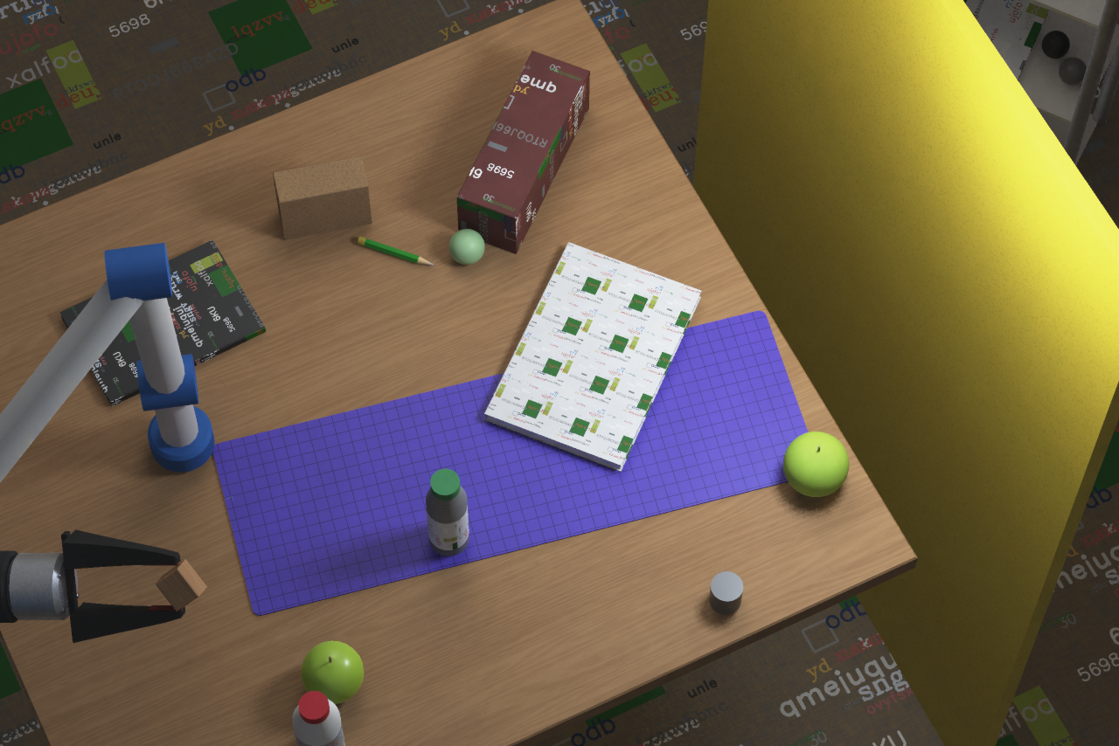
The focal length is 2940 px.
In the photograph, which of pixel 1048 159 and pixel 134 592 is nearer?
pixel 1048 159

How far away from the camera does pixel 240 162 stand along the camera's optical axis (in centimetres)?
332.5

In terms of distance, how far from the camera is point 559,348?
10.482ft

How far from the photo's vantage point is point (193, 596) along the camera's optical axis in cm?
277.5

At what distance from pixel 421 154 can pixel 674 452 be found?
469 millimetres

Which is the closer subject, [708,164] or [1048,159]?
[1048,159]

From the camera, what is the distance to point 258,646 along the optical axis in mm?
3048

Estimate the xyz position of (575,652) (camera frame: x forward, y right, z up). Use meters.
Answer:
(3.046, 0.017, -0.290)

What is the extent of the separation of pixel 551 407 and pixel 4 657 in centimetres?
119.0

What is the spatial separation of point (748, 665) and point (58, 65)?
1415 millimetres

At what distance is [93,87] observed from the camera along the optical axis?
175.35 inches

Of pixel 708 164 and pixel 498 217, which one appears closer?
pixel 498 217

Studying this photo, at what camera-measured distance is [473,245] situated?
323.3 cm

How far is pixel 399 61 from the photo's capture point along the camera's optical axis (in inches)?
176.32

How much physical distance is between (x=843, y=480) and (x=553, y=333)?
35.9 cm

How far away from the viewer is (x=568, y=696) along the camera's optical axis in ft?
9.92

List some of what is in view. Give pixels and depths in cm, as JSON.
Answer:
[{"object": "book", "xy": [593, 356], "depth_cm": 319.0}, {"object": "pencil", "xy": [392, 251], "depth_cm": 326.1}]

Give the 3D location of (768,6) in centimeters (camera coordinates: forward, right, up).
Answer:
(341.8, 24.3, 42.6)
